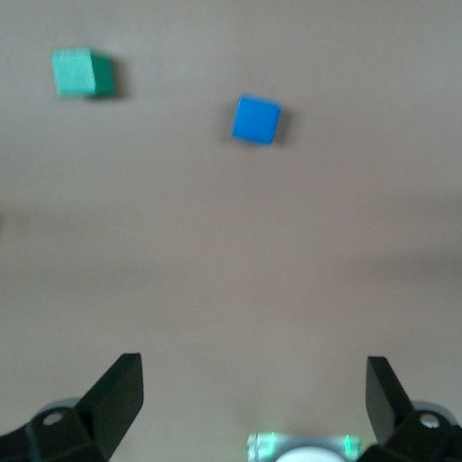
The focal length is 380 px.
If a sheet slid horizontally across the camera's lens and covered the blue block at pixel (258, 114) before the green cube at pixel (82, 72), which side did it come in from, right or left? Right.
Numbering the items starting from the image's right edge, which gets number 1, the green cube at pixel (82, 72) or the blue block at pixel (258, 114)? The blue block.
